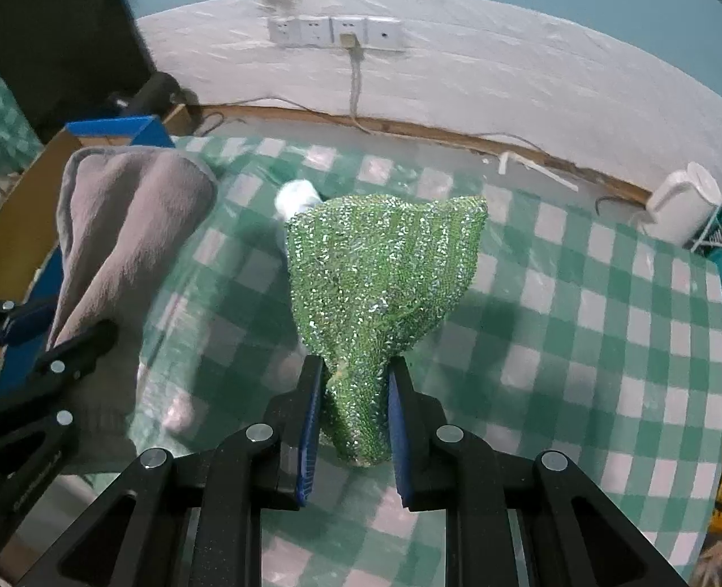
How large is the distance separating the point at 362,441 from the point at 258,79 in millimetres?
1028

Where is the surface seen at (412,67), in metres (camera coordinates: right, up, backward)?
(0.125, 0.529, -0.693)

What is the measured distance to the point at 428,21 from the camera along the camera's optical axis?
57.1cm

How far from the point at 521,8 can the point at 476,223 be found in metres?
0.685

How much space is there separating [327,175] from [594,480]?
1.237 feet

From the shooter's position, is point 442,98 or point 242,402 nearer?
point 242,402

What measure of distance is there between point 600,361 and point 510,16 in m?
0.667

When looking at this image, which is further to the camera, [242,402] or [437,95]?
[437,95]

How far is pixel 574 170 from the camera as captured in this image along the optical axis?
77.2 cm

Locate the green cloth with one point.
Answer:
(381, 276)

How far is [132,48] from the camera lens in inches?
28.20

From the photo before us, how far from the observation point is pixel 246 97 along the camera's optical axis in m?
0.910

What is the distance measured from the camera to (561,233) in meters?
0.293

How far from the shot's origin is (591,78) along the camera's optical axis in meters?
0.534

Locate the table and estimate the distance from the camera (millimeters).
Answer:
(567, 321), 273 millimeters

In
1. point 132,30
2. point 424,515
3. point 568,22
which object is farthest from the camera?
point 132,30

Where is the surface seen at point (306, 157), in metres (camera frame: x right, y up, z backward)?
(-0.056, 0.140, -0.339)

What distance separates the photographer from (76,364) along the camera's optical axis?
0.117 meters

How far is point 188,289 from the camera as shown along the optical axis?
28.2 centimetres
